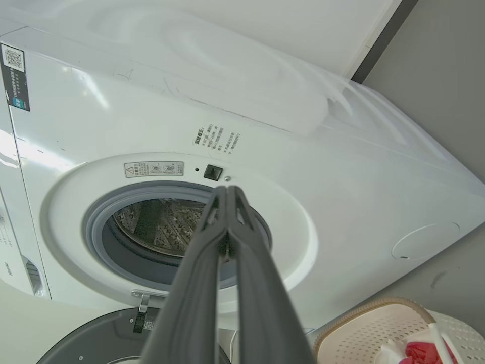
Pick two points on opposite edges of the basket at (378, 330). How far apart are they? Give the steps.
Real span ~ 25.1 cm
Endpoints: (323, 330), (476, 330)
Span in pixels = 476 - 323 = 153 px
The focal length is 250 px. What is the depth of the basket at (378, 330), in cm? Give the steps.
Distance from the camera = focal length * real span / span in pixels = 250 * 25.1 / 153 = 41.0 cm
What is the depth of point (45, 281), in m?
0.526
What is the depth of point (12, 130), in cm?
28.8
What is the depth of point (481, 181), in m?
0.414
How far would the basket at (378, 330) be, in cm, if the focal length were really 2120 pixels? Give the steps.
Distance from the camera = focal length * real span / span in pixels = 2120 * 25.1 / 153 = 347.8 cm
